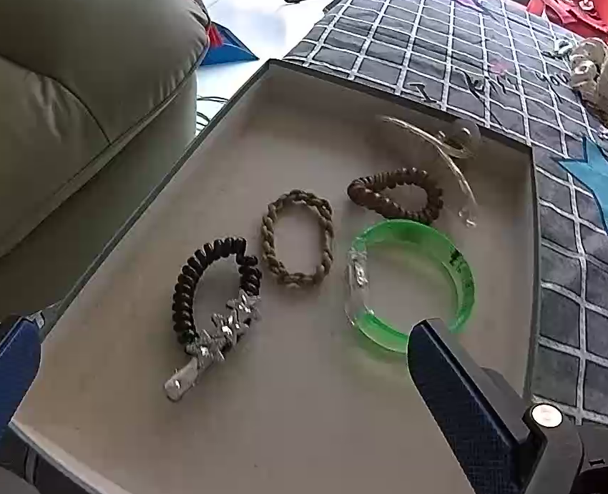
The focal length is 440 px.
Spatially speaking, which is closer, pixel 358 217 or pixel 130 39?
pixel 358 217

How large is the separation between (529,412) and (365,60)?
374mm

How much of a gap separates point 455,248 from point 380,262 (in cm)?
4.5

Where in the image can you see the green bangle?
[414,287]

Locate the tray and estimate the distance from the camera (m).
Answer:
(289, 455), 0.181 m

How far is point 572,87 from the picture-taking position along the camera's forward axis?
0.43 m

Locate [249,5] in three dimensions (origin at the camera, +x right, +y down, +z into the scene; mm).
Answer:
(-192, -967, 1578)

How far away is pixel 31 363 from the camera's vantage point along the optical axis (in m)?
0.10

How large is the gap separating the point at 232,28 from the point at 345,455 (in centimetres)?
155.4

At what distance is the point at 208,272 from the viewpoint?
0.22m

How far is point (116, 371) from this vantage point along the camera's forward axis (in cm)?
18.6

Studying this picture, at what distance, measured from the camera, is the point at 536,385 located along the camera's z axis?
0.718ft

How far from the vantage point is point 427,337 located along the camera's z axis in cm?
10.8

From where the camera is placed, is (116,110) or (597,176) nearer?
(597,176)

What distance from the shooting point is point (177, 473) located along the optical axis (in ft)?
0.55

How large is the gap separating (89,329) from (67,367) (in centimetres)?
2.1

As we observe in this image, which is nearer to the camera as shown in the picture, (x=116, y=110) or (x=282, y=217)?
(x=282, y=217)

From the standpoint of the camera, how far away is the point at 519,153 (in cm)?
28.6

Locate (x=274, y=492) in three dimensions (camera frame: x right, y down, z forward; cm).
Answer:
(-0.8, 10.6, 17.0)
